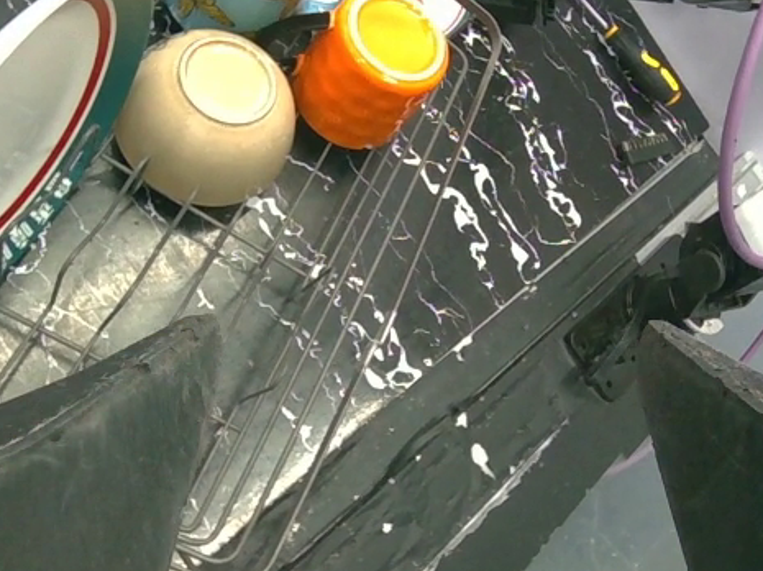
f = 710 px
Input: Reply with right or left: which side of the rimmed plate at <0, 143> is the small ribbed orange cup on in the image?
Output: right
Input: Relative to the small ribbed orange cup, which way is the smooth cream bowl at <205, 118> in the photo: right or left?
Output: left
